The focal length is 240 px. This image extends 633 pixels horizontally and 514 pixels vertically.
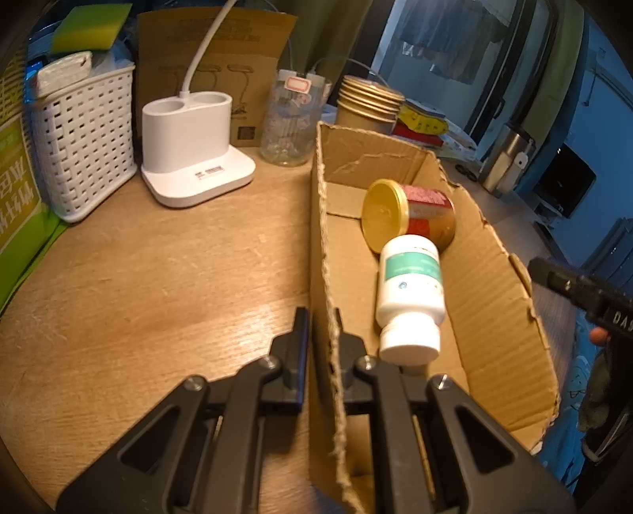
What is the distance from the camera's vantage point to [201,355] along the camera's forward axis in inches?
4.43

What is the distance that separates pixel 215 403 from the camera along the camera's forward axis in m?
0.062

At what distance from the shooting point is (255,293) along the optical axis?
14.8 centimetres

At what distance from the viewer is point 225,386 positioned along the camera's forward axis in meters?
0.070

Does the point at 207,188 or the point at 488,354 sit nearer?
the point at 488,354

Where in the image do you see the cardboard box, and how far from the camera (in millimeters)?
(510, 301), 115 millimeters

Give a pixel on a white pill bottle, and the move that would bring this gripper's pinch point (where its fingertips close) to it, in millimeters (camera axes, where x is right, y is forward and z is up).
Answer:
(412, 293), offset (53, -8, 14)

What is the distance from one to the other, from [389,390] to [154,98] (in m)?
0.302

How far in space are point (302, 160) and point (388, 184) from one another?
0.412ft

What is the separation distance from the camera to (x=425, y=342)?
10.7 centimetres

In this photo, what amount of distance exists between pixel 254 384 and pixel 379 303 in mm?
89

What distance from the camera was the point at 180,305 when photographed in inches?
5.00

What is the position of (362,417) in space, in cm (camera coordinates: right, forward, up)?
(2.6, 10.8, -8.8)

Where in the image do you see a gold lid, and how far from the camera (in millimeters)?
(381,215), 175 millimeters

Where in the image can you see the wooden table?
(139,285)

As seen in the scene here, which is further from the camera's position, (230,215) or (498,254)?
(230,215)

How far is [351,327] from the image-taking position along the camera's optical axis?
145 millimetres

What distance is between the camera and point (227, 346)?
121 mm

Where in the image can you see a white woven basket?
(87,142)

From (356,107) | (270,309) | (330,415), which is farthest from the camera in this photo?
(356,107)

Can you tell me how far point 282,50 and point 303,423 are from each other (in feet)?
1.047

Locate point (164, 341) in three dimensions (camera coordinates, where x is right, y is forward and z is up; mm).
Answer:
(-84, 110, -48)
